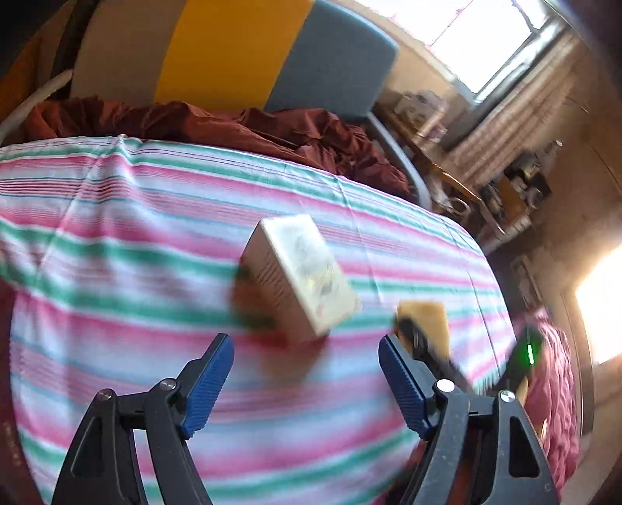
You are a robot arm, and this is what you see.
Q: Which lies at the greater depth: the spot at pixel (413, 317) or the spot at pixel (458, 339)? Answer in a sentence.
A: Between the spot at pixel (458, 339) and the spot at pixel (413, 317), the one that lies farther from the camera is the spot at pixel (458, 339).
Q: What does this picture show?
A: It shows black gripper fingers with blue pads reaching over a striped cloth that has a pale box and a yellowish block on it, in a cluttered room.
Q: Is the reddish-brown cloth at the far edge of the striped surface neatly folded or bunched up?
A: Bunched up
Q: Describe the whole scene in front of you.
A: Your view takes in a surface covered with pink, green, blue and white striped fabric, with a pale box and a small yellowish block on it, and black gripper fingers with blue pads in the foreground. Behind it is a brown, yellow and blue-grey backrest with dark reddish-brown cloth bunched in front. The room's right side has a bright window with a curtain, some cluttered furniture and a bright light.
